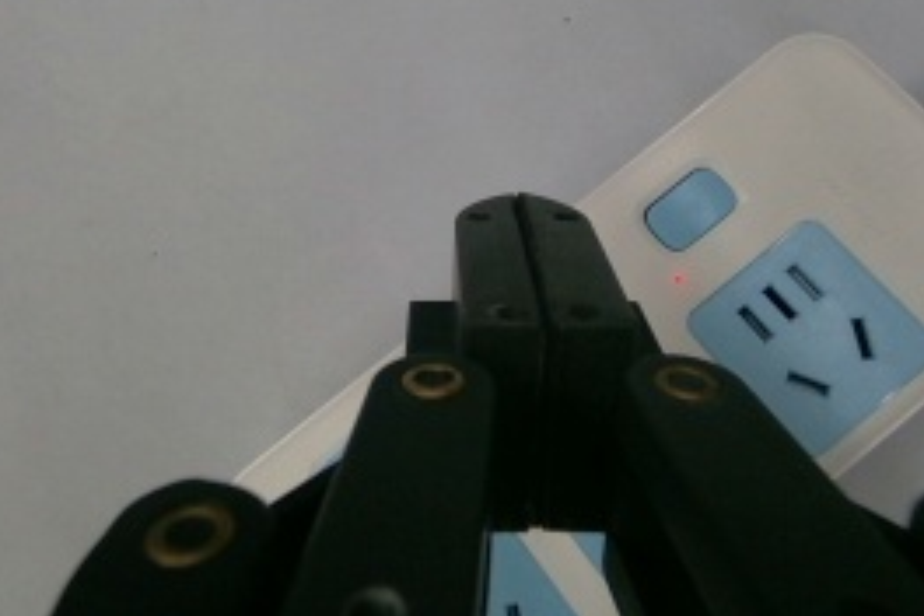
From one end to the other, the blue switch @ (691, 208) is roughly 1.8cm.
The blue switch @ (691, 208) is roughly 1.2cm across.
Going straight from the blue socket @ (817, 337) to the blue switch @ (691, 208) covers 3.4cm.
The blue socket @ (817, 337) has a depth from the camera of 14.4cm.
